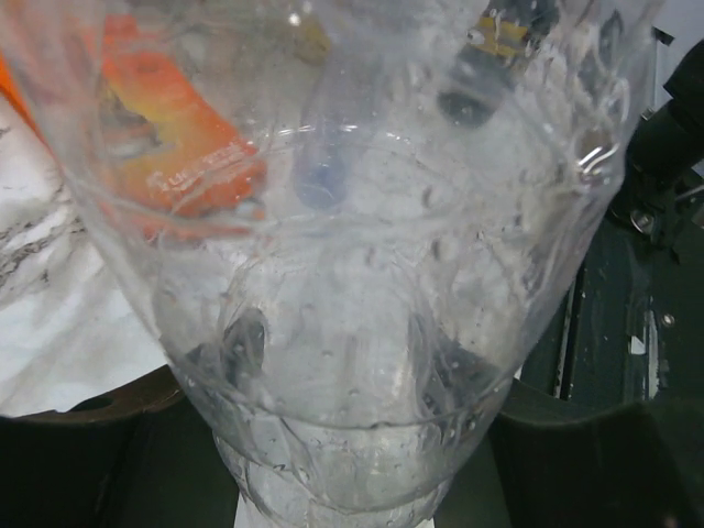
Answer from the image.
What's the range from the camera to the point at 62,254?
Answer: around 248 millimetres
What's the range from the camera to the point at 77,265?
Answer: around 248 millimetres
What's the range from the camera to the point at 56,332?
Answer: around 228 millimetres
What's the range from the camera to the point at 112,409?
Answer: around 70 millimetres
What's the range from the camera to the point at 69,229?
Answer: around 256 millimetres
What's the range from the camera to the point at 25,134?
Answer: around 278 millimetres
